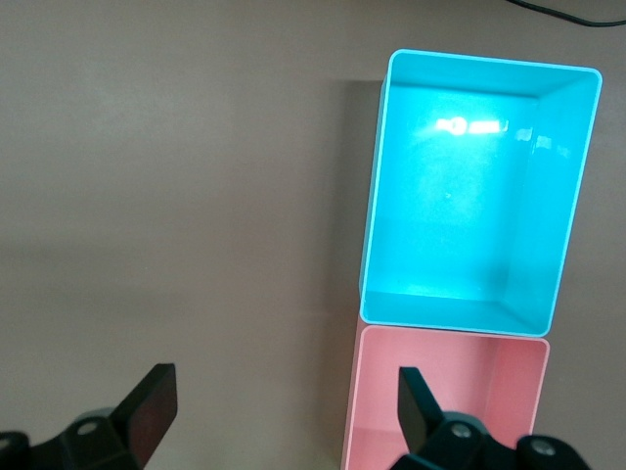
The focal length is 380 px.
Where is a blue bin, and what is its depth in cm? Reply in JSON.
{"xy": [483, 137], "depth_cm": 52.9}
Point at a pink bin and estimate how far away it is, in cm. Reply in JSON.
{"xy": [483, 376], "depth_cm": 58.9}
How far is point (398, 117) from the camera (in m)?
0.524
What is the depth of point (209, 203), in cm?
54.3
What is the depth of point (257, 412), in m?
0.604
